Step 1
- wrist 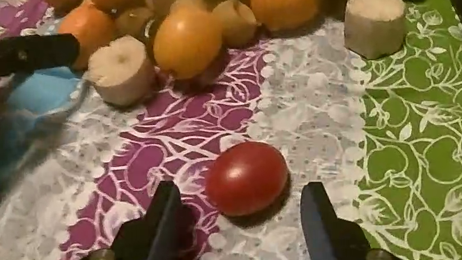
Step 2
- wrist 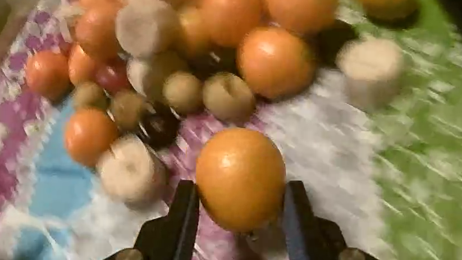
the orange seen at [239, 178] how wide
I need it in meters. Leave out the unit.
0.032
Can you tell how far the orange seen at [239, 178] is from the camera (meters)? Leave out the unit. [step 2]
0.112
